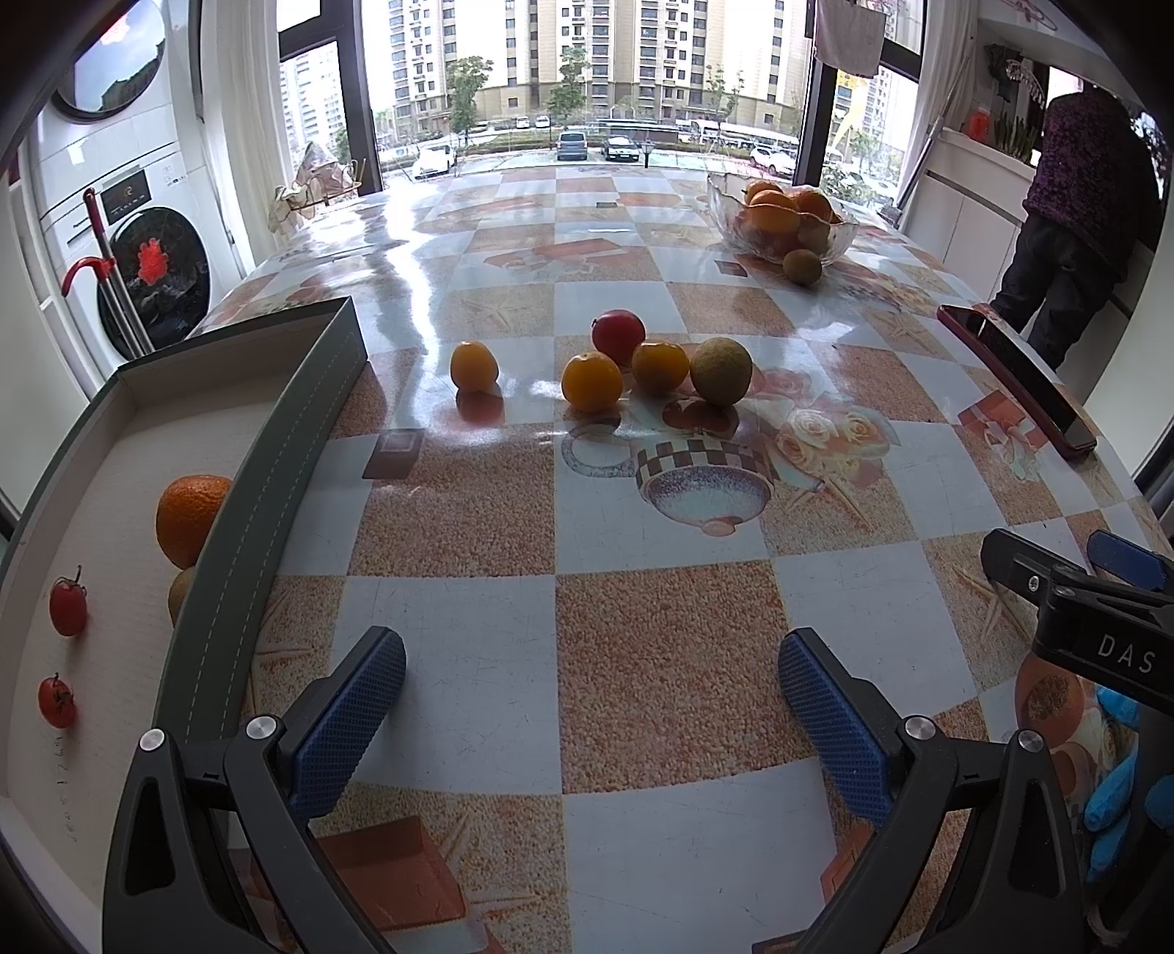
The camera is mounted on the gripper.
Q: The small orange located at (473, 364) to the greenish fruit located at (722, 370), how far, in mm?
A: Approx. 97 mm
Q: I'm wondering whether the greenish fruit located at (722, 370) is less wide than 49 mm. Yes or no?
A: Yes
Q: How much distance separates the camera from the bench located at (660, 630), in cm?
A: Approx. 11.9 cm
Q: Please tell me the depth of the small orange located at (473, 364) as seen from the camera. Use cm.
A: Approx. 17.0 cm
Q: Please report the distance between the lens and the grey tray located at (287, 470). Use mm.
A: Approx. 134 mm
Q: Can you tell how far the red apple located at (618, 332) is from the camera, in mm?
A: Approx. 181 mm
